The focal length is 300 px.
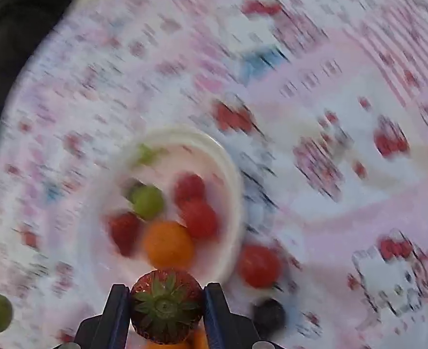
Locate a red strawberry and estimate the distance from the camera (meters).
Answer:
(166, 312), 0.105 meters

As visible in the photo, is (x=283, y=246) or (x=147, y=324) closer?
(x=147, y=324)

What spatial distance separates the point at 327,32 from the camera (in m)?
0.253

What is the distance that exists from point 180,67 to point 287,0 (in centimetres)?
15.8

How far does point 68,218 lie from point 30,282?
4.77 inches

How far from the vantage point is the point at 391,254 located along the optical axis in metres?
0.162

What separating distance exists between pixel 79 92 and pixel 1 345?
0.431m

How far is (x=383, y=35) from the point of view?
215 mm

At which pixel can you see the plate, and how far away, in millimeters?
(230, 179), 250 millimeters

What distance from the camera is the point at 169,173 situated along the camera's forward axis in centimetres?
31.1

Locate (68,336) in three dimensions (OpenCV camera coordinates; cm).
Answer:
(-15.5, 17.5, 26.7)

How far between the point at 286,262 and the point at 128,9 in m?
0.551

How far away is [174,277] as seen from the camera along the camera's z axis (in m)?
0.115

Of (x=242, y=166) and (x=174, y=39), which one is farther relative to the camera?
(x=174, y=39)

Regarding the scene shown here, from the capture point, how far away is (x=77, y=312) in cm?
27.7

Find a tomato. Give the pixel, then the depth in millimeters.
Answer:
[258,266], 195 millimeters

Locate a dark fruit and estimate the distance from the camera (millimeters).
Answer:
[268, 314], 188 millimeters

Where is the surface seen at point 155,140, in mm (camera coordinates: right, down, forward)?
(-61, -36, 315)

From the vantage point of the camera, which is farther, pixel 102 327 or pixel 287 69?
pixel 287 69

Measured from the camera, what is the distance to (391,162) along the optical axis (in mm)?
190

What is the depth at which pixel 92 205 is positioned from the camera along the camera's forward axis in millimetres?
326
